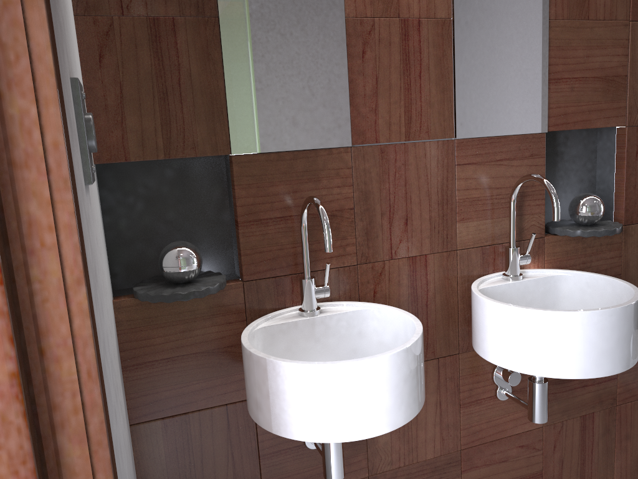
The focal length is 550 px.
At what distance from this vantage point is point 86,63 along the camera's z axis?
1.21 metres

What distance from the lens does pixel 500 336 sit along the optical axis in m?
1.38

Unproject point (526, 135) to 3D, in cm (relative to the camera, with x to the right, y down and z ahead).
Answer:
(61, -31, 163)

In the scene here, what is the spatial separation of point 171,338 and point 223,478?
417 millimetres

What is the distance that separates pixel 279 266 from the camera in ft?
4.68

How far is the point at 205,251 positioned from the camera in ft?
4.83

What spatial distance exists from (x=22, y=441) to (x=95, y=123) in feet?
2.62

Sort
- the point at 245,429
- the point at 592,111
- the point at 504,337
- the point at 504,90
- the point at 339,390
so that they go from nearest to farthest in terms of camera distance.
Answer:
the point at 339,390 < the point at 504,337 < the point at 245,429 < the point at 504,90 < the point at 592,111

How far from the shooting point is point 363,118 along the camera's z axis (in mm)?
1442

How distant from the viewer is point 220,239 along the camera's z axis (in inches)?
58.3

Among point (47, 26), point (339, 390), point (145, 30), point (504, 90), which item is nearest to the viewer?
point (47, 26)

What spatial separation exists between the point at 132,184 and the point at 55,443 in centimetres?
83

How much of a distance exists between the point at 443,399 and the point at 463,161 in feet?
2.33

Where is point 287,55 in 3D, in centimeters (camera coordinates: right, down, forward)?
(-8, -45, 135)

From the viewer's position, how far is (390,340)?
1.40 meters

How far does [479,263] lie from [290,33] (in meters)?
0.84

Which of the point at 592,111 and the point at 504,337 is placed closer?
the point at 504,337

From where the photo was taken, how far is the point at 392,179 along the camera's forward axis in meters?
1.50

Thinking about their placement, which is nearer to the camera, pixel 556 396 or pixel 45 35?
pixel 45 35

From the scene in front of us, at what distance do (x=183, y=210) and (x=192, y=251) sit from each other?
18cm

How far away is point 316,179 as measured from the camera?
143 cm

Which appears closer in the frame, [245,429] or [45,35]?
[45,35]

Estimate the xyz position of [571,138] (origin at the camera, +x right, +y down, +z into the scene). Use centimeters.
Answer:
(84, -33, 183)
